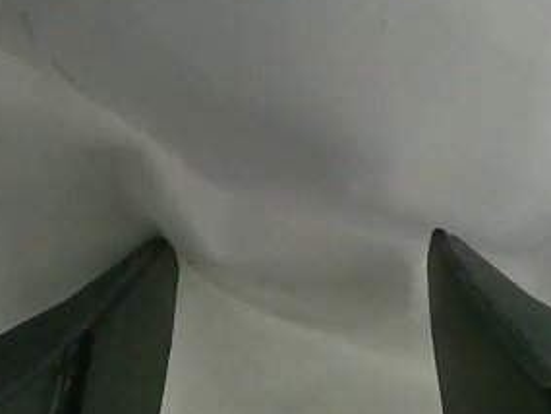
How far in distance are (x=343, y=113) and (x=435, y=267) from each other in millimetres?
40

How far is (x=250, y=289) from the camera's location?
16.3 centimetres

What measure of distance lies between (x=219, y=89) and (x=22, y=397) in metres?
0.087

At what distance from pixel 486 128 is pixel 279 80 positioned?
0.051 meters

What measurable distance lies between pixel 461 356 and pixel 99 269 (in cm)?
7.4

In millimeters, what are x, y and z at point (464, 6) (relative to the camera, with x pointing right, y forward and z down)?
(41, 161, -44)

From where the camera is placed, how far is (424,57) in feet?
0.530

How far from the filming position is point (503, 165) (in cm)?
17.4

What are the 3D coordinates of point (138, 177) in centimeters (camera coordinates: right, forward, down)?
(-2.7, 15.0, -0.6)

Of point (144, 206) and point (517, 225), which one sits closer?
point (144, 206)

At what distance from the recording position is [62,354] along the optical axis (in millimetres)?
89

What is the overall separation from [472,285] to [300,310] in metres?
0.062

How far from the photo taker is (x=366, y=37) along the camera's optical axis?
157 millimetres

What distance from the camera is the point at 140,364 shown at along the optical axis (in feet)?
0.390

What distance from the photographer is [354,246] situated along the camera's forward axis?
0.551 feet

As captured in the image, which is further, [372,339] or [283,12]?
[372,339]

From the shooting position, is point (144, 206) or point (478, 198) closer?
point (144, 206)

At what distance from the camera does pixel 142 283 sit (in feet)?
0.396

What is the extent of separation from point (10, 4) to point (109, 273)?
5.4cm

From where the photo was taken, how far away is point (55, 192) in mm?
146

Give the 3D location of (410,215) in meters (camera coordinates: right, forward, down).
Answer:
(0.031, 0.170, 0.002)
